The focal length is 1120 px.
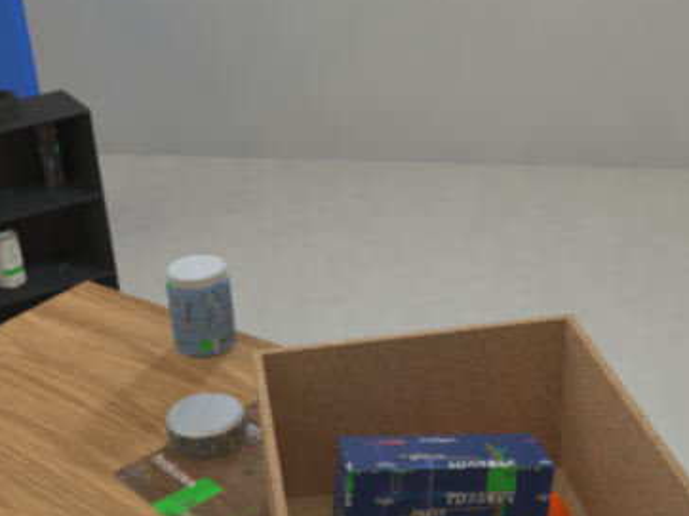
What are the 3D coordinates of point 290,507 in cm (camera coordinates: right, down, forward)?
(-5.3, 24.3, 108.4)

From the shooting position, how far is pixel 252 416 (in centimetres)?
124.2

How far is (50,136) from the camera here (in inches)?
94.70

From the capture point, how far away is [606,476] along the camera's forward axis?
0.988 m

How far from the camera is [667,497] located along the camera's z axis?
852mm

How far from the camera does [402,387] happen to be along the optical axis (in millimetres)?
1061

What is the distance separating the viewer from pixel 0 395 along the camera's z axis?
131.1 centimetres

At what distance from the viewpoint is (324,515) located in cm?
107.1

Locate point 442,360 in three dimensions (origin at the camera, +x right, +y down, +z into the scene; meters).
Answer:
(0.091, 0.096, 1.055)

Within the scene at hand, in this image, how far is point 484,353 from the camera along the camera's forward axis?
1.058 meters

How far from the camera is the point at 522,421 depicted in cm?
109.6

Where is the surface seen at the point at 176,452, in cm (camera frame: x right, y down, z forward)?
(-17.9, 20.7, 117.7)
